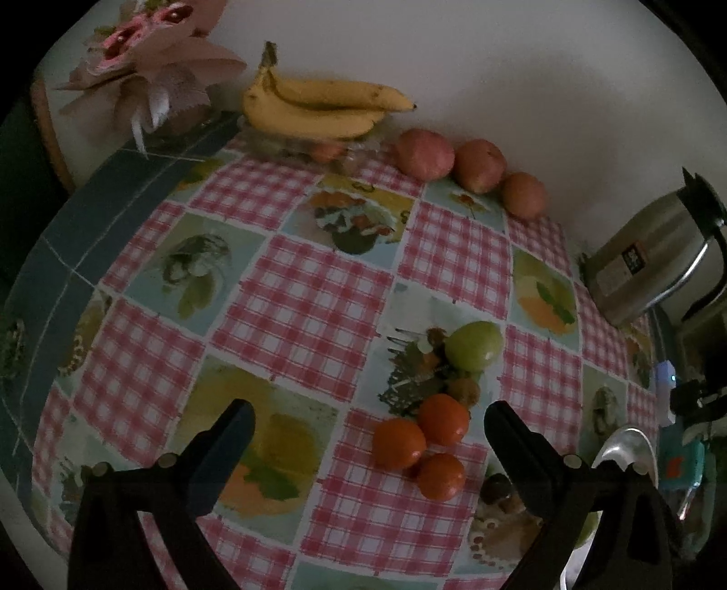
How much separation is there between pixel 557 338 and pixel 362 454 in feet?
0.806

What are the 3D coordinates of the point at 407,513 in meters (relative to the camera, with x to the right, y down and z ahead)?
(0.030, 0.146, 0.171)

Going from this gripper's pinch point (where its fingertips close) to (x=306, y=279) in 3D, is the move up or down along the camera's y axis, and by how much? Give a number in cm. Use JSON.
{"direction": "up", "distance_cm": 6.9}

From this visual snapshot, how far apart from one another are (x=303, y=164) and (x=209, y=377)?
0.274 m

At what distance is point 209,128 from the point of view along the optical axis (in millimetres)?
331

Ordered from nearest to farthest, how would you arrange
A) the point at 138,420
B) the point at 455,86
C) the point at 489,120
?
the point at 138,420, the point at 455,86, the point at 489,120

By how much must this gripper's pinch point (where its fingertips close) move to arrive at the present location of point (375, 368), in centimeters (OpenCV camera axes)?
(0.6, 0.5, 8.7)

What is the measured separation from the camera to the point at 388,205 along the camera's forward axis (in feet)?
0.969

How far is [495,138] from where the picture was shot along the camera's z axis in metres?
0.310

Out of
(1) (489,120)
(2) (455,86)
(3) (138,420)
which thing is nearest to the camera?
(3) (138,420)

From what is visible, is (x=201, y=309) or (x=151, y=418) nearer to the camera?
(x=151, y=418)

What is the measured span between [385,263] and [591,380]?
284 mm

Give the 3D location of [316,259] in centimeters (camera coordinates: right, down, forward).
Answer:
(-4.7, -5.4, 24.9)

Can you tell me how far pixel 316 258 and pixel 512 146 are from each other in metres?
0.331

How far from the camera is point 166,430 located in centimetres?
16.1

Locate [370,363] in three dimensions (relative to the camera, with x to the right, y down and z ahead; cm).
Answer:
(0.2, 3.6, 21.8)

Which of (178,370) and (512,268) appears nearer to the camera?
(178,370)

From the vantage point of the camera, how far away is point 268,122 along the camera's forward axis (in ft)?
0.814

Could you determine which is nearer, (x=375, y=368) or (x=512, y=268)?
(x=375, y=368)

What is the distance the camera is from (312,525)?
0.511 ft

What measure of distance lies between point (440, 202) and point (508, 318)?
6.53 inches

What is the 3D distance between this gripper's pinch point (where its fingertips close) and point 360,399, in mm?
79

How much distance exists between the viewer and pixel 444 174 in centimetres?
32.2

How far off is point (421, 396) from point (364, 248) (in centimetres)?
14.6

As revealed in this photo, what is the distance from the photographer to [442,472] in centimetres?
16.3

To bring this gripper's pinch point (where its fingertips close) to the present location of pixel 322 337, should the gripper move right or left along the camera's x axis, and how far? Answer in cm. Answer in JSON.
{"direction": "left", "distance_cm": 3.6}

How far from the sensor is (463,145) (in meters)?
0.314
